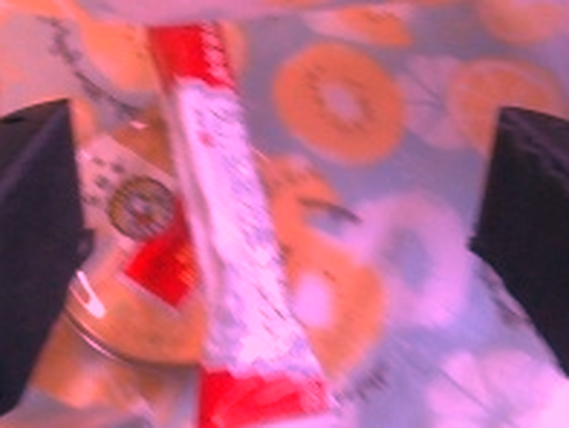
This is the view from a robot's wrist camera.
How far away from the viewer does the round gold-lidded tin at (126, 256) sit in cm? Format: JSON {"value_cm": 16.1}
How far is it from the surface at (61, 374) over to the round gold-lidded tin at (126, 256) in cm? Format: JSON {"value_cm": 3.3}
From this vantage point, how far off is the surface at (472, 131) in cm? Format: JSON {"value_cm": 23.3}
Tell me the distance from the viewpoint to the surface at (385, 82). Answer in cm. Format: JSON {"value_cm": 23.3}
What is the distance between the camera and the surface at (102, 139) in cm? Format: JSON {"value_cm": 17.3}
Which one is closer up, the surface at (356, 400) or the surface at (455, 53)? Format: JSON {"value": "surface at (356, 400)"}
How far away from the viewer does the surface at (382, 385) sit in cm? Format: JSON {"value_cm": 18.7}
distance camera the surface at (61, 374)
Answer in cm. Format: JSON {"value_cm": 15.1}
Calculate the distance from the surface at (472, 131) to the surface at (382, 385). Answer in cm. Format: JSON {"value_cm": 10.1}
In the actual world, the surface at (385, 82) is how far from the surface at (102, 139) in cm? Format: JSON {"value_cm": 11.0}
